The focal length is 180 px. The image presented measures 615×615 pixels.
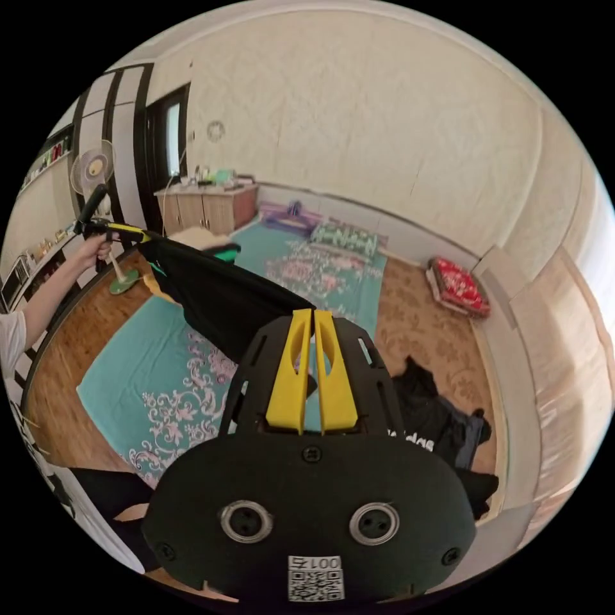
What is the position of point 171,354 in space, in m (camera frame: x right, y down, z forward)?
(-0.695, 0.213, 0.736)

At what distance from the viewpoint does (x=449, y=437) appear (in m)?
0.63

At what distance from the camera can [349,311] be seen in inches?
45.87

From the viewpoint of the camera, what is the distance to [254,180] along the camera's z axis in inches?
70.16

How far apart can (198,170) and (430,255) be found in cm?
313.5

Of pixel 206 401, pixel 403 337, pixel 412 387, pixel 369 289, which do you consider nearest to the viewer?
pixel 206 401

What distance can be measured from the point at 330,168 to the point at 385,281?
1.30 metres

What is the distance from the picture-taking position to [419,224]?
160.0 centimetres

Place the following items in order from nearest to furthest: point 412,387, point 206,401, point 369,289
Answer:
1. point 206,401
2. point 412,387
3. point 369,289

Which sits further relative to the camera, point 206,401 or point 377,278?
point 377,278

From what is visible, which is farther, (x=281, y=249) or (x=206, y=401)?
(x=281, y=249)

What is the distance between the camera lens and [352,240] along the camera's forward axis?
1612mm

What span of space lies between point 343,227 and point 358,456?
1.91 meters

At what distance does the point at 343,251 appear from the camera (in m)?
1.68

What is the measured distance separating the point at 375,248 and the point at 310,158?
1179 mm

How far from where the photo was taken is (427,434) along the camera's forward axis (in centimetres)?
65.7

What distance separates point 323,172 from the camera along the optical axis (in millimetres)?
1553

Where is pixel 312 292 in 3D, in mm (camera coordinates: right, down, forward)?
(20, -136, 1231)

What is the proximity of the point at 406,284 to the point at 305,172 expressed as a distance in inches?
62.10

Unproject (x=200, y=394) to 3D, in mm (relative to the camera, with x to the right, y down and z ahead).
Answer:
(-471, 359, 651)

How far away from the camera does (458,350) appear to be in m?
1.09

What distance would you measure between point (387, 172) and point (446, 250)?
3.598 ft

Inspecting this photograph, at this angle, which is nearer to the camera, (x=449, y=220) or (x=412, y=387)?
(x=412, y=387)
